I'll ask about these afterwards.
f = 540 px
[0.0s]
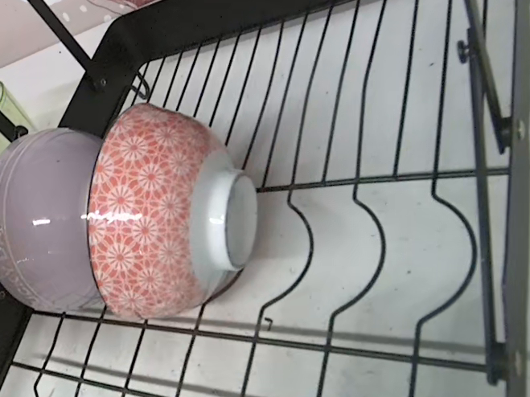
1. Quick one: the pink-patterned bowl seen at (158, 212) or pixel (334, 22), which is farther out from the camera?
Pixel (334, 22).
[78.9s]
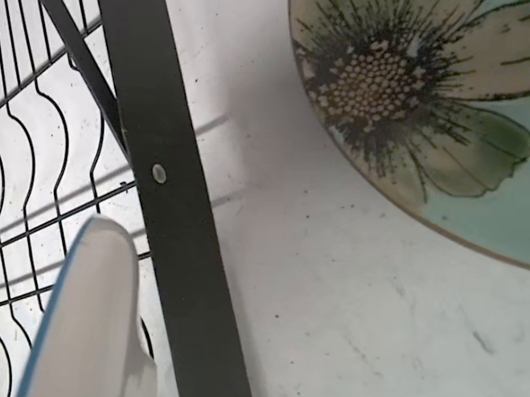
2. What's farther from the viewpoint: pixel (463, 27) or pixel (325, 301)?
Pixel (325, 301).
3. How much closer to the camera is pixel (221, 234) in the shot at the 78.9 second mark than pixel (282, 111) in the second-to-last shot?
3.6 inches.
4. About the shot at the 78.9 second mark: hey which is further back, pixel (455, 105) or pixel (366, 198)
Pixel (366, 198).
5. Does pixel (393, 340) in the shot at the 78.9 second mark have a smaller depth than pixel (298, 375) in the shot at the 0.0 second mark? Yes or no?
Yes.
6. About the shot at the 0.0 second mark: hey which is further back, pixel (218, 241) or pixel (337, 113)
Pixel (337, 113).
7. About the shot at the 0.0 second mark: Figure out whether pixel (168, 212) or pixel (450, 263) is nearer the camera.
Pixel (168, 212).
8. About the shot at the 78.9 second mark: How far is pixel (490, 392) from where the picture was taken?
9.1 inches.
